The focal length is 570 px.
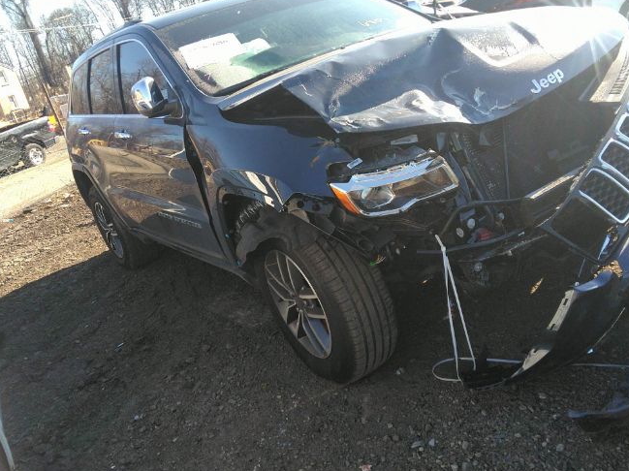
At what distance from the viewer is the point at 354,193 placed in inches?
85.2

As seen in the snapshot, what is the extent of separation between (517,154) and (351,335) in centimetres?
109

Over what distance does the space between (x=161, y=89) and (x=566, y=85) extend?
85.7 inches

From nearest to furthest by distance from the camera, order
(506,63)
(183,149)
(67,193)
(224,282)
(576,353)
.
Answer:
(576,353) → (506,63) → (183,149) → (224,282) → (67,193)

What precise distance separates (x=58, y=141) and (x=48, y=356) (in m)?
17.8

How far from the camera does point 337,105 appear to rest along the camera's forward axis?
2.38 meters

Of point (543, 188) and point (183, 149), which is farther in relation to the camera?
point (183, 149)

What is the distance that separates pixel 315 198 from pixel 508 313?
1412mm

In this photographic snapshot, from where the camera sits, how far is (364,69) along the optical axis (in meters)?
2.62

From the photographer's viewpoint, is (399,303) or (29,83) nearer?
(399,303)

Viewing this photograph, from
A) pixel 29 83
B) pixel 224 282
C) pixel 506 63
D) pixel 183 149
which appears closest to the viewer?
pixel 506 63

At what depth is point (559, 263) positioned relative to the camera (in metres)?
2.33

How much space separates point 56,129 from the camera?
1713cm

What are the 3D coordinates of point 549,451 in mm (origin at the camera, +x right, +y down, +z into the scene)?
(903, 829, 2228)

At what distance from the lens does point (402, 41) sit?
2869 millimetres

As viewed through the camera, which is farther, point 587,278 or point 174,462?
point 174,462

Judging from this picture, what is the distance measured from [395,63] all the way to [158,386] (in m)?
2.28

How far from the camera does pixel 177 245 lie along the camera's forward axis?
13.1 feet

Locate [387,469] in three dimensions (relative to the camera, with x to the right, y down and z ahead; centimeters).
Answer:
(29, 95, 235)

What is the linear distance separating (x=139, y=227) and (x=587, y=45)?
11.2 feet

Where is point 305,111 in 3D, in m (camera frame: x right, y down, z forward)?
(-0.04, -0.53, 2.45)

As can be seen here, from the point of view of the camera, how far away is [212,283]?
4.67 metres

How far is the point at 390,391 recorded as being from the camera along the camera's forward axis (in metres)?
2.78
